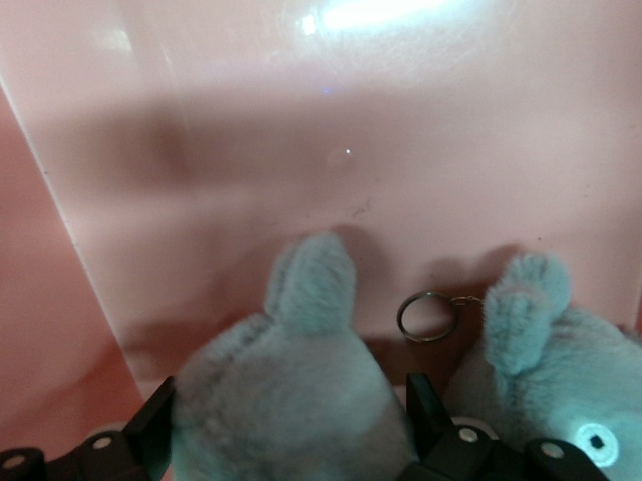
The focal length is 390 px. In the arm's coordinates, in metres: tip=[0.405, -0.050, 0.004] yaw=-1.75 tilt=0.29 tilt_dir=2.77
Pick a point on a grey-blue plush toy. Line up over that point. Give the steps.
Grey-blue plush toy: pixel (300, 346)
Going straight down, the gripper lands at: (299, 372)
Error right in the image: about 0.005 m
Error up in the image: about 0.043 m
Image right, in the arm's axes = (cos(yaw), sin(yaw)) = (cos(-1.75), sin(-1.75)) = (-0.178, -0.984)
Image up, in the arm's axes = (-sin(yaw), cos(yaw)) = (0.984, -0.178)
Move = error right * image right + error up * image up = 0.005 * (-0.178, -0.984) + 0.043 * (0.984, -0.178) = (0.041, -0.013) m
Target = tip + move = (0.405, -0.050) + (0.041, -0.013) = (0.446, -0.063) m
Distance to move = sqrt(0.041^2 + (-0.013)^2) = 0.043 m
Already lined up (within 0.02 m)? 0.043 >= 0.02, so no
